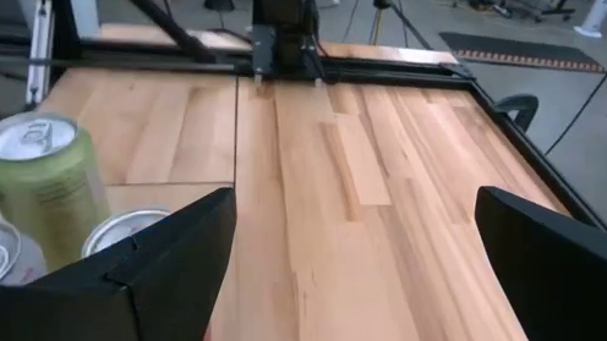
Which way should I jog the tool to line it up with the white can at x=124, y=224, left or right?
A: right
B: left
B

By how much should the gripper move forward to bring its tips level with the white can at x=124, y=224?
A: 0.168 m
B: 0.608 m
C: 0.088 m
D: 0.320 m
C

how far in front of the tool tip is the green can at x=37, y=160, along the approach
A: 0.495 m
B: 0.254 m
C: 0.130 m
C

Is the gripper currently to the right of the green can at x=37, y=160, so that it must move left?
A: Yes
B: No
A

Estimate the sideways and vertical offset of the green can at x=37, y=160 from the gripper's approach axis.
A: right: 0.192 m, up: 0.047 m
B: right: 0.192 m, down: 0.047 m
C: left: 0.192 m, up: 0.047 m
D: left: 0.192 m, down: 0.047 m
D

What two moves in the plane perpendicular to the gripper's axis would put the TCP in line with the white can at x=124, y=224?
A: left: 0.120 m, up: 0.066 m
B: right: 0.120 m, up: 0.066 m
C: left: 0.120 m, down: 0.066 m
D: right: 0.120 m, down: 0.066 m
C

